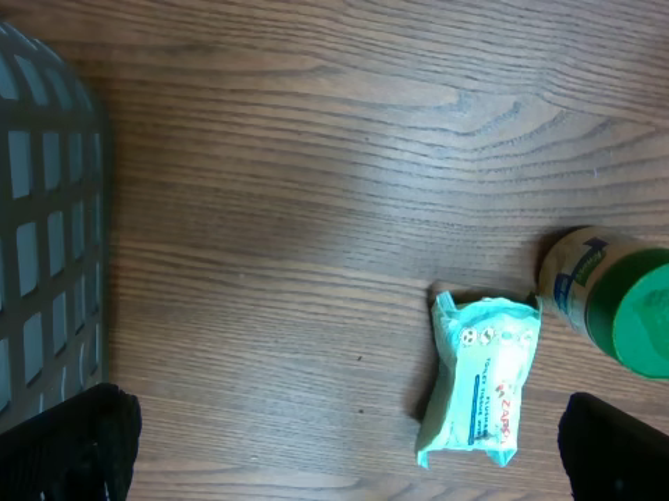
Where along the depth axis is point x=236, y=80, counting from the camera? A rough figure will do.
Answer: 27 cm
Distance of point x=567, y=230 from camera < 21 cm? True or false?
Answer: False
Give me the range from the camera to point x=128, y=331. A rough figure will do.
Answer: 31 cm
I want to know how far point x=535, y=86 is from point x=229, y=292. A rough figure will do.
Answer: 23 cm
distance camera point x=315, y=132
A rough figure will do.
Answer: 28 cm
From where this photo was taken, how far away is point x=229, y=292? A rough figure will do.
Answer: 30 cm
